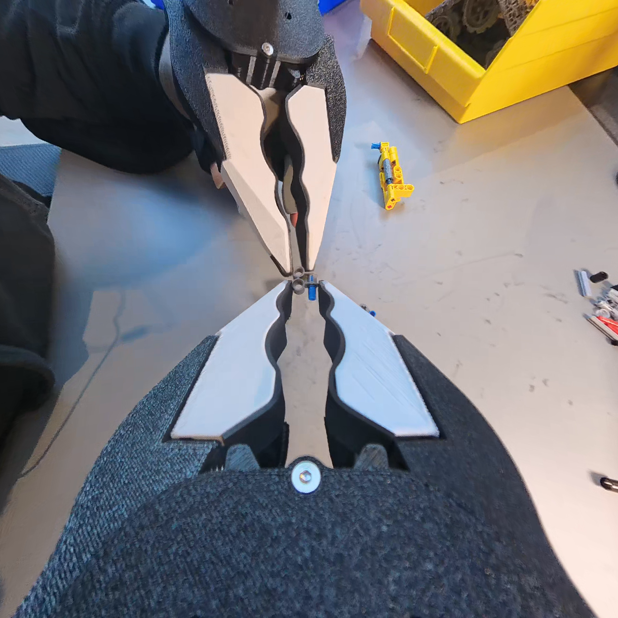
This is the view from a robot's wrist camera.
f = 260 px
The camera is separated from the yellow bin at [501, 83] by 26 centimeters.
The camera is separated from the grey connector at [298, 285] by 15 centimeters.
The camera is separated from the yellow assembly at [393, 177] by 24 centimeters.
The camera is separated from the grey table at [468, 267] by 22 centimeters.
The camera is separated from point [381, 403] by 7 centimeters.
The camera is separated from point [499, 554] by 4 centimeters.
